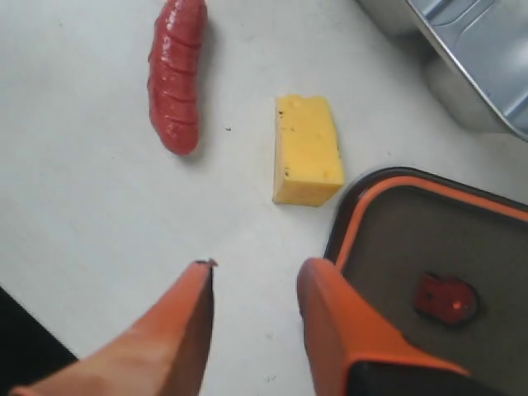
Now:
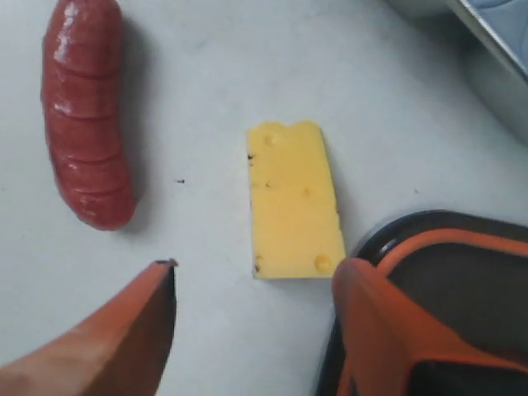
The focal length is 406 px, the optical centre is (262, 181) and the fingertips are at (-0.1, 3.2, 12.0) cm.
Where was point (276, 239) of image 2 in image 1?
[299, 159]
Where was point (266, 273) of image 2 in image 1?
[292, 177]
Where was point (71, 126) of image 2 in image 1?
[170, 73]
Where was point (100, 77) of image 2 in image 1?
[191, 46]
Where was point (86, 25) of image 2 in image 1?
[188, 12]
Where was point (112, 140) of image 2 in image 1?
[192, 89]
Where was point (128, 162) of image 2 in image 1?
[197, 109]
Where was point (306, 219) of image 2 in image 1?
[318, 150]
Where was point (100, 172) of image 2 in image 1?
[183, 107]
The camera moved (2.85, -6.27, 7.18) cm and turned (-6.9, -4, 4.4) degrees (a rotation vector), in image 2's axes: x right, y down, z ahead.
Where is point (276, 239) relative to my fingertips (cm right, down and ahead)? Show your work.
Match in image 1: (299, 159)
Lens distortion: small
Corrected for the turn = (299, 159) rotated by (6.9, 4, -4.4) degrees = (325, 105)
Disparity in y = 105 - 239 = -134 px
Pixels from centre = 105 - 181 = -76 px
Depth = (focal length * move down - pixels from centre * move ahead) / disparity = (406 * (-6.27) - (-76) * 7.18) / (-134) = (-2545.62 - (-545.68)) / (-134) = -1999.94 / (-134) = 14.9 cm
Right of the camera = (x - centre x) * depth / focal length = (276 - 262) * 14.9 / 406 = 0.5 cm
Down from the camera = (y - centre y) * depth / focal length = (239 - 181) * 14.9 / 406 = 2.1 cm
From the fingertips = (right, down, depth) - fingertips = (0.5, 2.1, 14.9) - (-0.1, 3.2, 12.0) = (0.6, -1.1, 2.9) cm
Between the fingers? no
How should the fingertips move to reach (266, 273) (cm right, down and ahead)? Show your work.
Match in image 1: (292, 177)
Lens distortion: small
Corrected for the turn = (292, 177) rotated by (6.9, 4, -4.4) degrees = (319, 124)
Disparity in y = 124 - 273 = -149 px
Pixels from centre = 124 - 181 = -57 px
Depth = (focal length * move down - pixels from centre * move ahead) / disparity = (406 * (-6.27) - (-57) * 7.18) / (-149) = (-2545.62 - (-409.26)) / (-149) = -2136.36 / (-149) = 14.3 cm
Right of the camera = (x - centre x) * depth / focal length = (266 - 262) * 14.3 / 406 = 0.1 cm
Down from the camera = (y - centre y) * depth / focal length = (273 - 181) * 14.3 / 406 = 3.2 cm
From the fingertips = (right, down, depth) - fingertips = (0.1, 3.2, 14.3) - (-0.1, 3.2, 12.0) = (0.2, 0.0, 2.3) cm
Between the fingers? no
